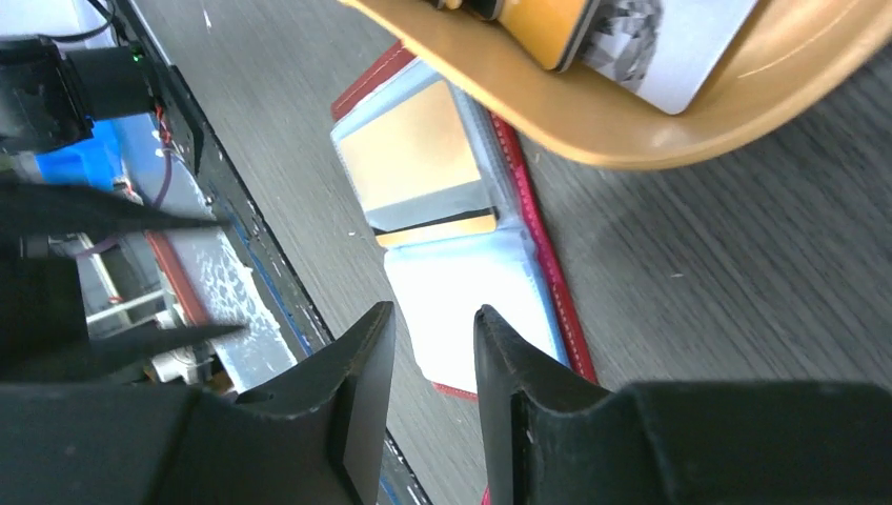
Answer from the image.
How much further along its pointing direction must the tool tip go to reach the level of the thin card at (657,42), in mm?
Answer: 16 mm
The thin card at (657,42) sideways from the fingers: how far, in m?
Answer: right by 0.050 m
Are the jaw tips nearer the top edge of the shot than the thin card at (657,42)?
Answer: no
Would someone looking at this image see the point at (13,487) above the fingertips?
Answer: no
